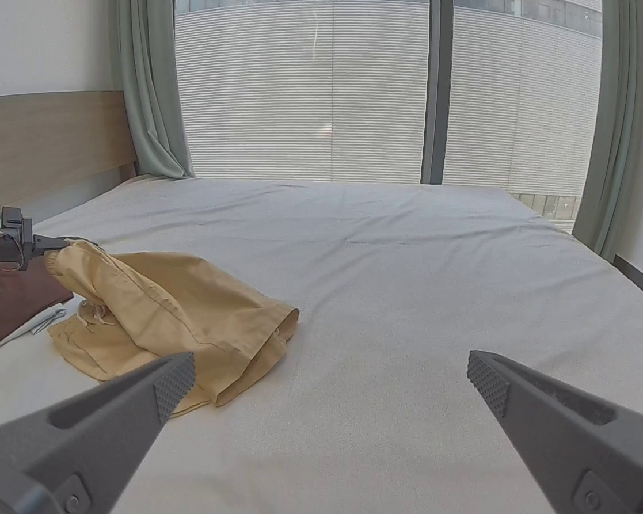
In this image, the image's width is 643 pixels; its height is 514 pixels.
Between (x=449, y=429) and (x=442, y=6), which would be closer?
(x=449, y=429)

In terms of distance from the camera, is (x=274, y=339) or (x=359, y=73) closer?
(x=274, y=339)

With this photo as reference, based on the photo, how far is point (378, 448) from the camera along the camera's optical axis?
12.83 inches

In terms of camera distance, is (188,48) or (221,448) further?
(188,48)

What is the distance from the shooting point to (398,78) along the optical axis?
1.30 m

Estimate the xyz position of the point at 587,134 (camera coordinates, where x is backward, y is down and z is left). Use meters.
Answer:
(-1.203, -0.615, -1.487)

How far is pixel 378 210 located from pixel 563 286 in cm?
63.5

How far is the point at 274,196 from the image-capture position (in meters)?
1.18

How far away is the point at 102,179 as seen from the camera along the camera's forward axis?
1.24 m

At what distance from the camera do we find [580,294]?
1.798ft

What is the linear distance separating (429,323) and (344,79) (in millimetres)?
1291

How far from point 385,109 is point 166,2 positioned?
4.089 feet

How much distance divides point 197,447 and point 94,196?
135.5cm

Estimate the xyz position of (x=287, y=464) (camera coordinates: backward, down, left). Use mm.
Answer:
(-313, 239, 39)

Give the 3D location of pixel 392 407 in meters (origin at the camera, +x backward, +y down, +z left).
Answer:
(-0.375, 0.201, -0.092)

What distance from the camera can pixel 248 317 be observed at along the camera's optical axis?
449mm

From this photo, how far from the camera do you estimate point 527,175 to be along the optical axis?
4.468 feet

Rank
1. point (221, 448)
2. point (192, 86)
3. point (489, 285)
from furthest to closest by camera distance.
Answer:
1. point (192, 86)
2. point (489, 285)
3. point (221, 448)

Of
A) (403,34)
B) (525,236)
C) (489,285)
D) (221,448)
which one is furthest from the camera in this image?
(403,34)

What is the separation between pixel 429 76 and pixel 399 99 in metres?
0.19

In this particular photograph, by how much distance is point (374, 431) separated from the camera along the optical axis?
347 millimetres

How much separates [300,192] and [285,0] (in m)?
1.00

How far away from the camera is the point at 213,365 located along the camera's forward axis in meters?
0.40
